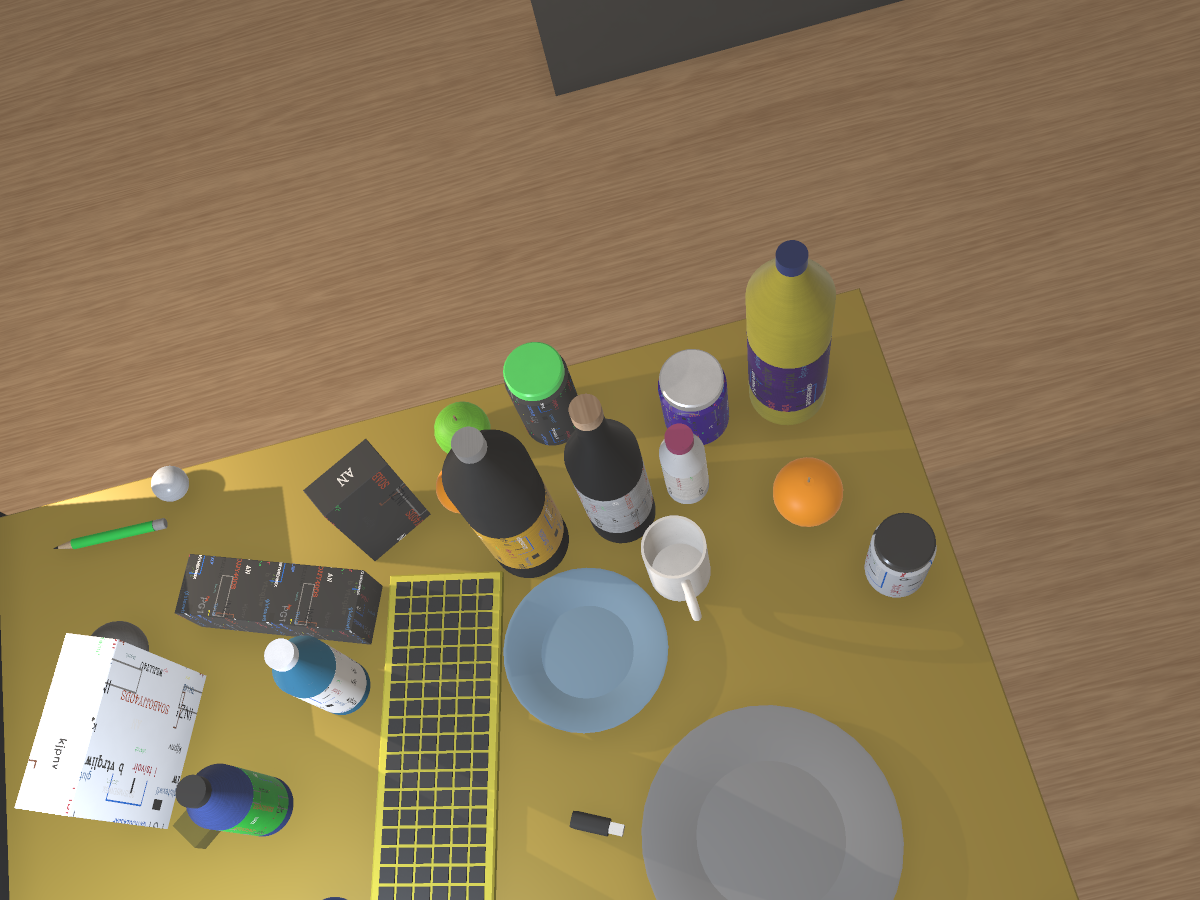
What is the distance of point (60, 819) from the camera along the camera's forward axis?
131.4 centimetres

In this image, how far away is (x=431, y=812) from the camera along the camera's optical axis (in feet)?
4.090

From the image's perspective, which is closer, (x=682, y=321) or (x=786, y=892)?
(x=786, y=892)

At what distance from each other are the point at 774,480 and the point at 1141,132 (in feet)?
4.193

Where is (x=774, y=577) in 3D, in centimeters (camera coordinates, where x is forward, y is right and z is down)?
(130.5, 19.2, 14.0)

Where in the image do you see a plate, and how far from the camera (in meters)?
[771, 813], 1.214 meters

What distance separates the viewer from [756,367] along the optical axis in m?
1.262

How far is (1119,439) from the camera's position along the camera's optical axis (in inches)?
76.94

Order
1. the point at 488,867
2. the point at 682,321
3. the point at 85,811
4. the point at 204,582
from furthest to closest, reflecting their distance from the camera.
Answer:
the point at 682,321 → the point at 204,582 → the point at 488,867 → the point at 85,811

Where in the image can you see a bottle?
(684, 464)

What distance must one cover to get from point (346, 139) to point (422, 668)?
1.414m

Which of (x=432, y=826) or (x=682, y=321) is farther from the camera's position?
(x=682, y=321)

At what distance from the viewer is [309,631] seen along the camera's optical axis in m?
1.307

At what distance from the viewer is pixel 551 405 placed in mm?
1288

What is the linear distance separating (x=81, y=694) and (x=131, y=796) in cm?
13.6

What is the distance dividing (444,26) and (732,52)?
60.0cm

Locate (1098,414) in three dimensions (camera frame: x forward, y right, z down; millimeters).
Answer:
(1974, 828, -59)

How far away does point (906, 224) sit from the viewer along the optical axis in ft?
7.044

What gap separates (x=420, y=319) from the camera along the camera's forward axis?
220.9cm
